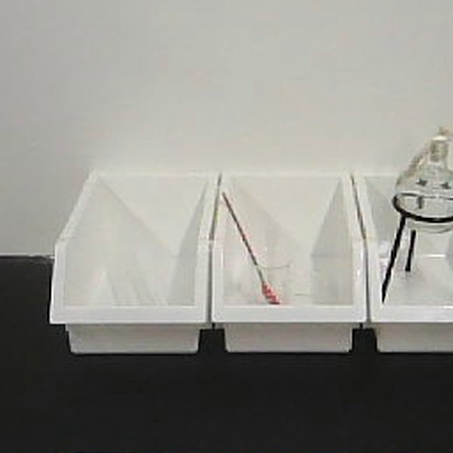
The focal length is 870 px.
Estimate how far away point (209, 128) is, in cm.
102.3
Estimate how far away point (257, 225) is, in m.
1.06
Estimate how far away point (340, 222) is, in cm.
104.9
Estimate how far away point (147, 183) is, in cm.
103.8
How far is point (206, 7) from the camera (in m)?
0.96
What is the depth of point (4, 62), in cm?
98.8
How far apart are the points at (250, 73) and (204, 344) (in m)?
0.32
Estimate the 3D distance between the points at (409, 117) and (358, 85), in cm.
7.3
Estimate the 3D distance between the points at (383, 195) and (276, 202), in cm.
12.7
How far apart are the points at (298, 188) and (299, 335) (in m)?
0.22
